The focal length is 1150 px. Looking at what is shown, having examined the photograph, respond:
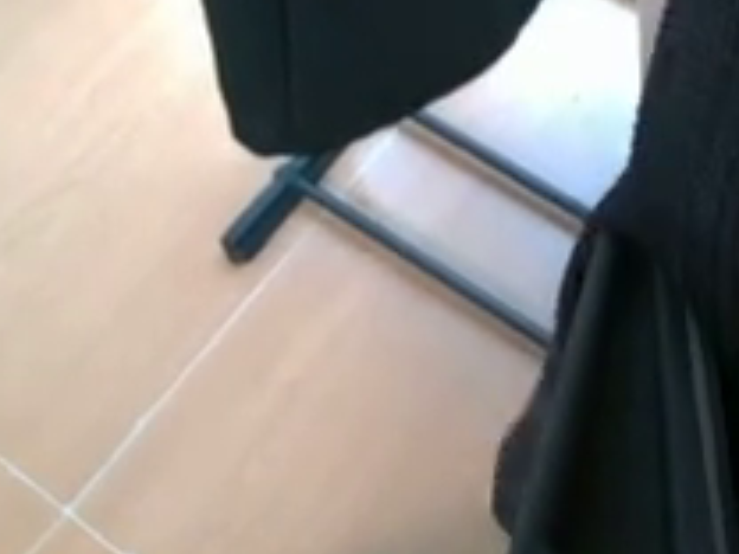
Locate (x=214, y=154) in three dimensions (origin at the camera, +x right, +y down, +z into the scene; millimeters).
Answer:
(-191, -160, 1563)

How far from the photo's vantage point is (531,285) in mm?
1377

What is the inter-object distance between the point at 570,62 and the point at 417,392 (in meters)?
0.48

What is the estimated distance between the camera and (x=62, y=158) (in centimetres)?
160.8

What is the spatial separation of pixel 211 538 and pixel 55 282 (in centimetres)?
39.9

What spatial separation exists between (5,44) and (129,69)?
18.6 centimetres

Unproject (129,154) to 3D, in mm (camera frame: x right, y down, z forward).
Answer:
(-301, -161, 1590)

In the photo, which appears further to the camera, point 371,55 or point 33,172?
point 33,172

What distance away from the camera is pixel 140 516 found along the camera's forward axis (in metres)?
1.37

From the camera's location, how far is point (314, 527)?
1319 millimetres

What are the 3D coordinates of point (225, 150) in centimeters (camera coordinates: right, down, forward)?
(-17.7, -16.5, 156.3)

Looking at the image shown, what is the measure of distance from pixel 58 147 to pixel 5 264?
0.571 feet

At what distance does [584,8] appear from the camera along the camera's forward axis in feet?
4.94

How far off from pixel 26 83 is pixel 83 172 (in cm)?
17.5

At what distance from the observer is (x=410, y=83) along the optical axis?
2.703 feet

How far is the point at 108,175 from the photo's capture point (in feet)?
5.19

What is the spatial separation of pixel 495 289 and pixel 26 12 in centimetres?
80.7

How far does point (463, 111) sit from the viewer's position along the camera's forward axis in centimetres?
148.5

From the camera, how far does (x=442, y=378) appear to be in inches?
53.49
